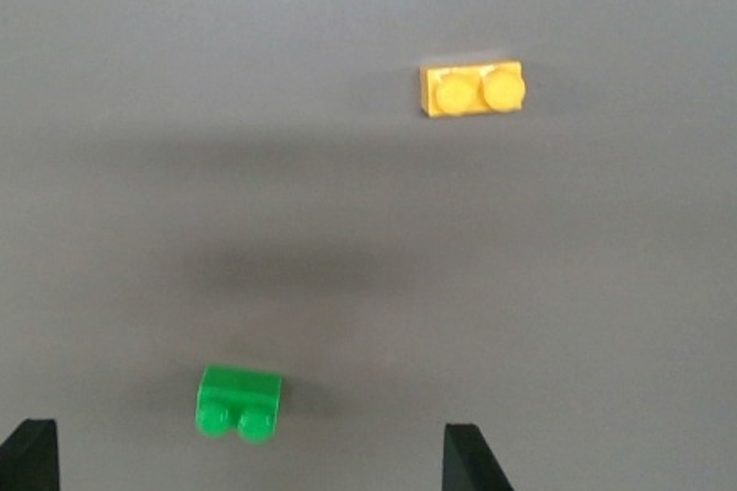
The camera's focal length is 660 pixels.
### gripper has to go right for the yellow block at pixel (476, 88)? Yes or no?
Yes.

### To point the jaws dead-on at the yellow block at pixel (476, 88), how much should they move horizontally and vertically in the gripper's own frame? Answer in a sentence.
Aligning the claw with the yellow block at pixel (476, 88) in gripper coordinates takes 5.1 inches right and 4.1 inches up.

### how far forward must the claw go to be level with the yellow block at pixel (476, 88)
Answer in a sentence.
In the gripper's forward direction, the gap from the tips to the yellow block at pixel (476, 88) measures 10.9 inches.

